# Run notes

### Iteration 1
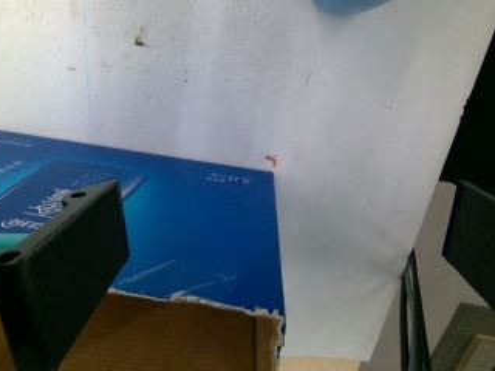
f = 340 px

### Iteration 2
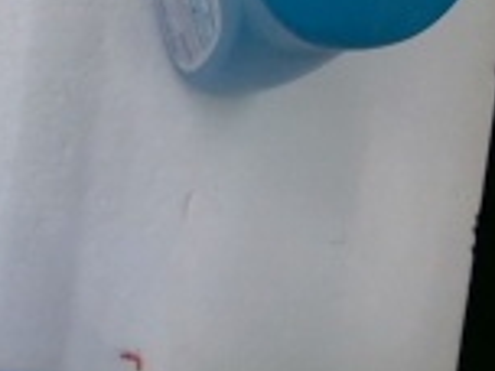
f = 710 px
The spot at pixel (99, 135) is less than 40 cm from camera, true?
Yes.
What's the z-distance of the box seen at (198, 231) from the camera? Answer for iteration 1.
18.2 cm.
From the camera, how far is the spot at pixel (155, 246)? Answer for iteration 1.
16.3 cm.
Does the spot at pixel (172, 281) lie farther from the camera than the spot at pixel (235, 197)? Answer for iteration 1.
No.
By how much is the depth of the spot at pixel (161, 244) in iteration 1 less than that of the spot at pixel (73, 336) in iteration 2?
12.6 cm.
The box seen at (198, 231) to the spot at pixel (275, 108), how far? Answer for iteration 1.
12.9 cm.
